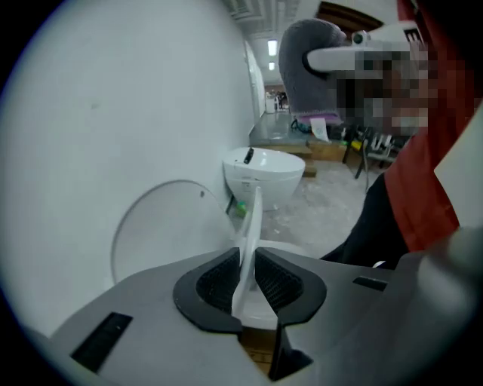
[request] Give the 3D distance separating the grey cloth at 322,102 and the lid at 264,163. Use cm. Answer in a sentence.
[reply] The real-world distance between the grey cloth at 322,102 and the lid at 264,163 is approximately 73.7cm.
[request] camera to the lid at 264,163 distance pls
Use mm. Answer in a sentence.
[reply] Relative to the camera, the lid at 264,163 sits at a depth of 820mm.
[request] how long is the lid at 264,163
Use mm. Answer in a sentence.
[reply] Measured along its longest side, the lid at 264,163 is about 621mm.
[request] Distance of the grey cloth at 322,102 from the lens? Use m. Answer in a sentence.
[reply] The grey cloth at 322,102 is at a depth of 0.093m.
